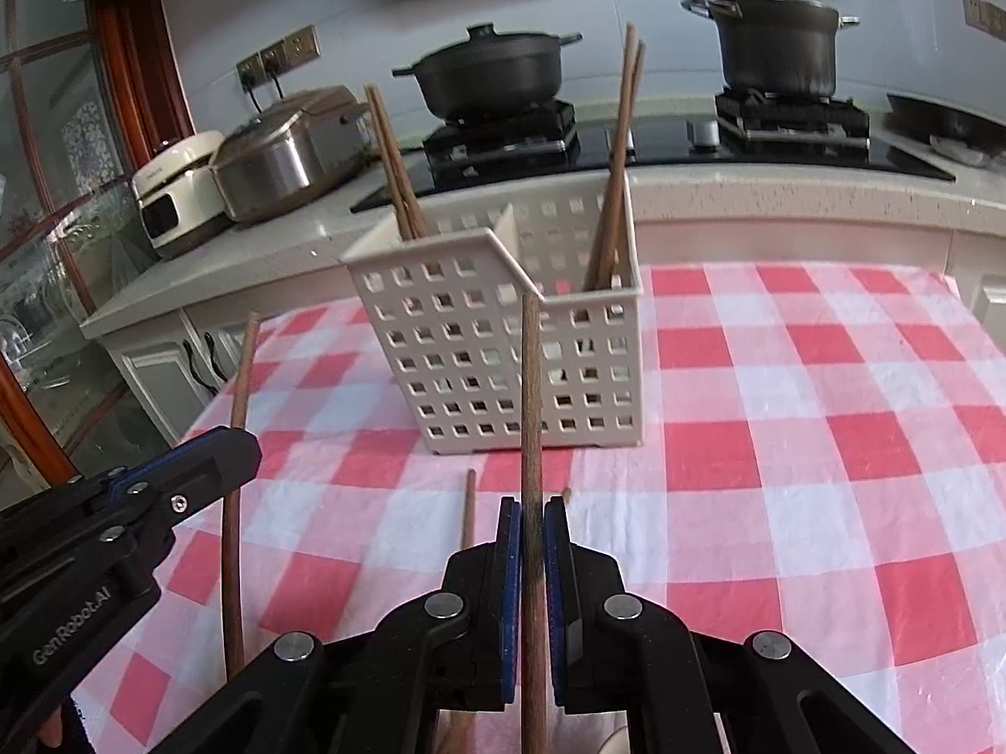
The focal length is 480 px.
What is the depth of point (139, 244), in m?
1.055
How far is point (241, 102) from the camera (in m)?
0.912
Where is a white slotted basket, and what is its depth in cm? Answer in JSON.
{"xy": [442, 299], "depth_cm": 23.8}
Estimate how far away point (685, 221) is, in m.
0.440
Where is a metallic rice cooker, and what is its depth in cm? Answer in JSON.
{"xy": [309, 143], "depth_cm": 69.0}
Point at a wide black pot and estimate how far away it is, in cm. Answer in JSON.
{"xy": [485, 77], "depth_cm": 55.6}
